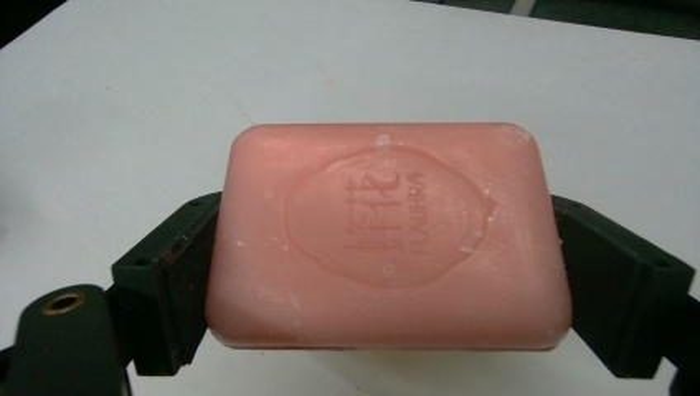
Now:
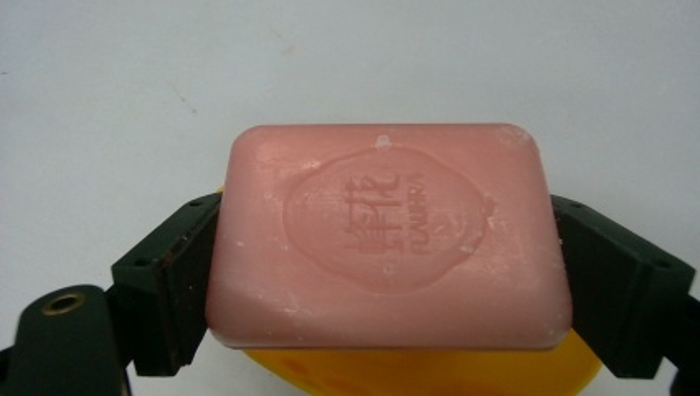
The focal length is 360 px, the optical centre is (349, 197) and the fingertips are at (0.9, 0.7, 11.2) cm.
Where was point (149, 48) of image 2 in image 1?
[220, 74]
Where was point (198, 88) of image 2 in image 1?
[257, 106]
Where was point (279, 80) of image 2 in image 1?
[322, 104]
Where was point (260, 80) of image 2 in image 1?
[306, 103]
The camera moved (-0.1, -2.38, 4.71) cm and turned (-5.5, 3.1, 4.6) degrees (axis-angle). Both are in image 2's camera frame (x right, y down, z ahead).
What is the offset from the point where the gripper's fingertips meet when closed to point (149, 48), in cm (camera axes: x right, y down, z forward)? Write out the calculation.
Match in image 1: (220, 74)
Lens distortion: small
Corrected for the turn = (220, 74) rotated by (5.5, -3.1, -4.6) degrees = (181, 43)
Shift in x = 181 − 149 = 32 px
Pixels from centre = 181 − 349 = -168 px
Depth = (focal length × move right − pixels from centre × move ahead) ÷ shift = (360 × (-0.1) − (-168) × 4.71) ÷ 32 = (-36 − (-791.28)) ÷ 32 = 755.28 ÷ 32 = 23.6 cm
Right of the camera ≈ -13.2 cm
Down from the camera ≈ -9.9 cm
From the fingertips = (right, down, depth) − fingertips = (-13.2, -9.9, 23.6) − (0.9, 0.7, 11.2) = (-14.1, -10.6, 12.4) cm
Between the fingers? no
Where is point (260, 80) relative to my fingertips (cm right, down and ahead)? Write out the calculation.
Match in image 1: (306, 103)
Lens distortion: small, but there's too little parallax to triangulate reliably
Depth by eye ≈ 22.1 cm
Right of the camera = (x − centre x) × depth ÷ focal length = (260 − 349) × 22.1 ÷ 360 = -5.5 cm
Down from the camera = (y − centre y) × depth ÷ focal length = (80 − 197) × 22.1 ÷ 360 = -7.2 cm
From the fingertips = (right, down, depth) − fingertips = (-5.5, -7.2, 22.1) − (0.9, 0.7, 11.2) = (-6.4, -7.9, 10.9) cm
Between the fingers? no
